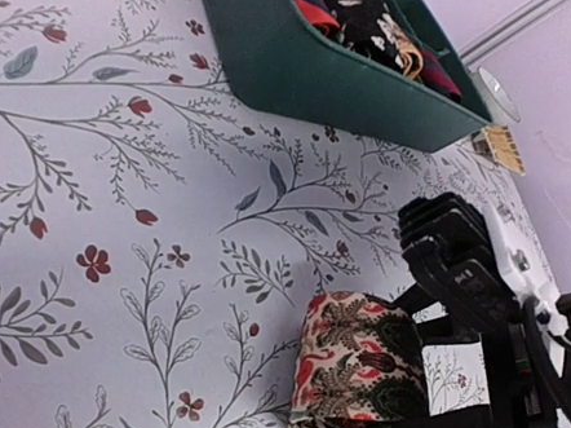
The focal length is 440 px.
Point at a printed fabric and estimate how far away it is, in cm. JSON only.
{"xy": [362, 360], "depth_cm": 20.6}
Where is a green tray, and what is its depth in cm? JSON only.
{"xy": [287, 71], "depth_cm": 26.3}
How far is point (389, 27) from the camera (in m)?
0.294
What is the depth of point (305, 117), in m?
0.329
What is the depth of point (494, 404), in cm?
16.7
